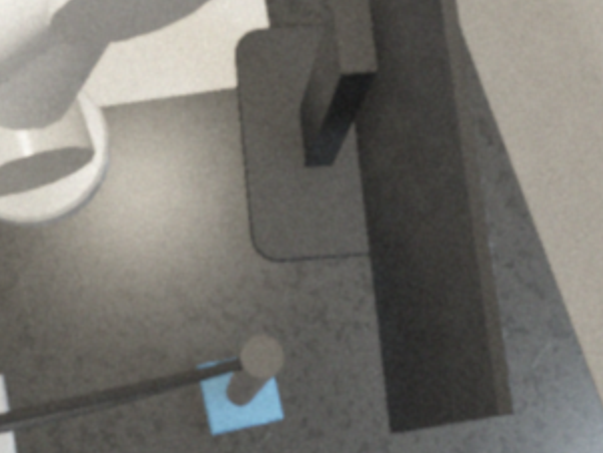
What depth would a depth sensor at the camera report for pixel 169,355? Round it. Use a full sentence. Looking through the camera, pixel 169,355 is about 42 inches away.
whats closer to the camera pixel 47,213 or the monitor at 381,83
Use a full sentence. Looking at pixel 47,213 and the monitor at 381,83, what sits nearer the lens is the monitor at 381,83.
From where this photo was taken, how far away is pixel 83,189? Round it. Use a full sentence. Pixel 83,189 is at a depth of 41 inches.
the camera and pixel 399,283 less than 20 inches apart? Nope.
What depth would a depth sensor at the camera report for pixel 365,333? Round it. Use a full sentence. Pixel 365,333 lies at roughly 42 inches from the camera.
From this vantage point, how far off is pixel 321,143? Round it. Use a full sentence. The z-distance from the camera to pixel 321,143 is 40 inches.
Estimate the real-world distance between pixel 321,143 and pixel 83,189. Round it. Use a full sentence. Going straight from pixel 321,143 to pixel 83,189 covers 8 inches.
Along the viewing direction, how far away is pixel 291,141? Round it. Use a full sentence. From the viewpoint of this photo, pixel 291,141 is 43 inches away.
